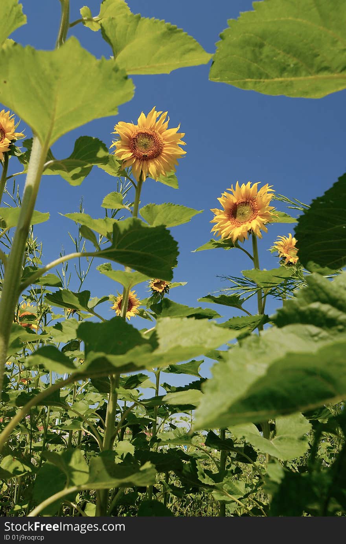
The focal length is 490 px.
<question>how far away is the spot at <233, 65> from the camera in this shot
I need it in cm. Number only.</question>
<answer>70.5</answer>
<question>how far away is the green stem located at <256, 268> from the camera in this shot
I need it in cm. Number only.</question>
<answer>136.4</answer>
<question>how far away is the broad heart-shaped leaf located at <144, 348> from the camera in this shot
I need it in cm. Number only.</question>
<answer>63.0</answer>
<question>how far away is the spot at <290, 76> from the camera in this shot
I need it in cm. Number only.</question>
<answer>71.1</answer>
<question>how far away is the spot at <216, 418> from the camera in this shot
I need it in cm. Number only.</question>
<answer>50.4</answer>
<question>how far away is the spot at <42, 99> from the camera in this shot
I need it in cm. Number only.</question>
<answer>69.3</answer>
